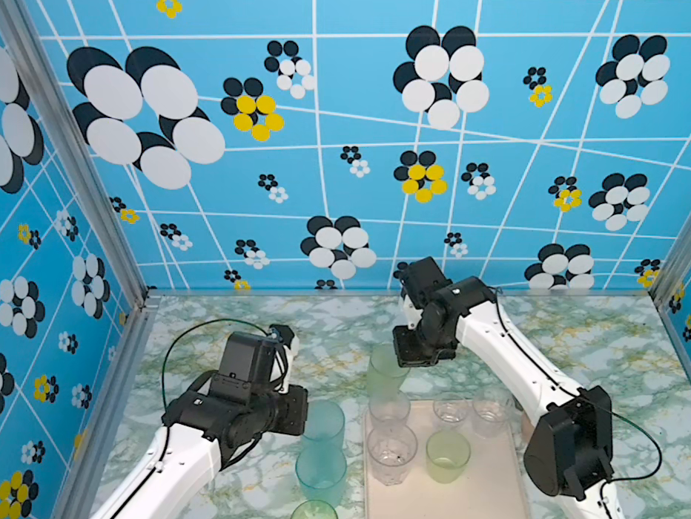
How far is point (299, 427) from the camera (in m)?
0.739
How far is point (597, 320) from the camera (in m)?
1.176
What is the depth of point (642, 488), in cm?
93.3
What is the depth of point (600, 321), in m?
1.176
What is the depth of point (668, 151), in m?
1.006
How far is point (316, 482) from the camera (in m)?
0.941
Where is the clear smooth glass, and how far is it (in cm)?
(391, 448), 95.7 cm
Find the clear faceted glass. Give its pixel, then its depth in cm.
(491, 407), 100.9 cm
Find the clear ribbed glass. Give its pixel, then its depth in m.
(450, 410), 1.009 m
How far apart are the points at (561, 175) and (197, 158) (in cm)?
69.3
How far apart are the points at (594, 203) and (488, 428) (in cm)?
50.1
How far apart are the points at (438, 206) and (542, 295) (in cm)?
32.6
